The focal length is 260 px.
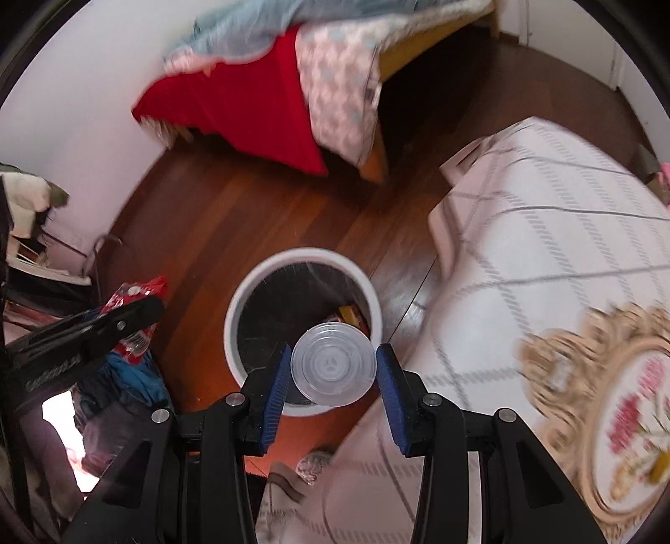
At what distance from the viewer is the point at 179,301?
2.700 ft

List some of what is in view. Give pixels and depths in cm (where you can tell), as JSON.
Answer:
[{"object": "wrapper", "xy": [133, 293], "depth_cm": 14.8}, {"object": "clear plastic cup", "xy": [333, 363]}]

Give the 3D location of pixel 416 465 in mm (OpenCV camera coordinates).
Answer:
(49, 106, 118)

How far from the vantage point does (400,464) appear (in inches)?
4.78

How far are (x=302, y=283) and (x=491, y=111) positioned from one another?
1.011m

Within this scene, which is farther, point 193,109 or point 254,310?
point 193,109

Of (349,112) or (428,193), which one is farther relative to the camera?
(428,193)

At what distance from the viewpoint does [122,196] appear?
1.204m

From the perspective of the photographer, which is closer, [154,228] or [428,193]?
[428,193]

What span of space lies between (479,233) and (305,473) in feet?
1.867

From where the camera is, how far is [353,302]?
503 millimetres

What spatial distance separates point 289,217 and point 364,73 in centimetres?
50.6

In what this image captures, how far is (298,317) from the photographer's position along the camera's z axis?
53.7 centimetres

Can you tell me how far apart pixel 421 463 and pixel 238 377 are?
12.24 inches

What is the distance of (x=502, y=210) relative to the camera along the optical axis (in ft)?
0.523

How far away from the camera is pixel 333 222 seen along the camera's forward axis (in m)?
0.732

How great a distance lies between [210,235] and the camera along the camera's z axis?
2.886ft

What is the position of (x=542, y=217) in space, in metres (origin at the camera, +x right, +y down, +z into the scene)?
(0.159, -0.051, 0.143)
